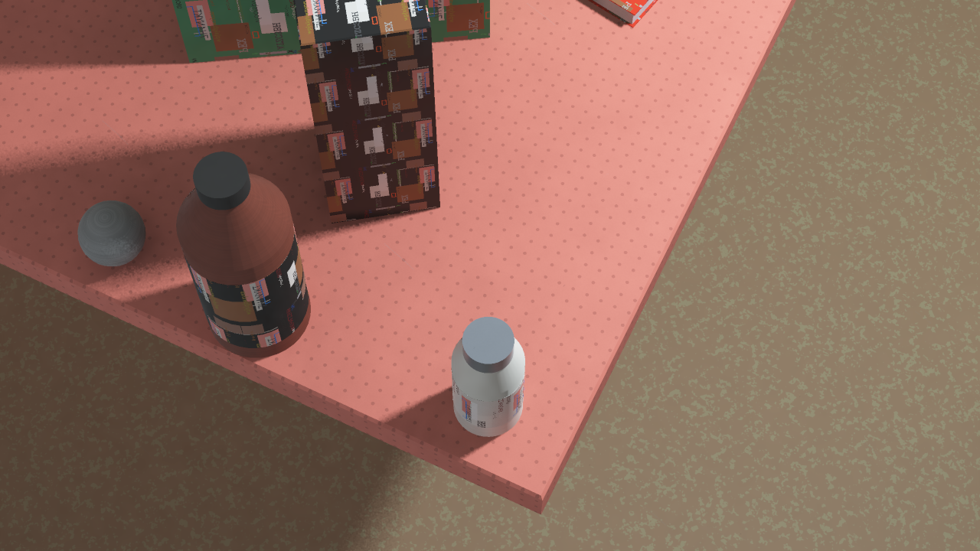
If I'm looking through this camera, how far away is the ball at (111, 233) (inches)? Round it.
39 inches.

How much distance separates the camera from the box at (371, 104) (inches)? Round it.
37 inches from the camera.

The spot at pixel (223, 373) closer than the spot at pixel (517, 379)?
no

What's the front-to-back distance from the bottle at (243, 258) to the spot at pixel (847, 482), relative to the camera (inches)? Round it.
About 28 inches further away.

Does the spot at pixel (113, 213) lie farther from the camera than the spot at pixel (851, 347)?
no

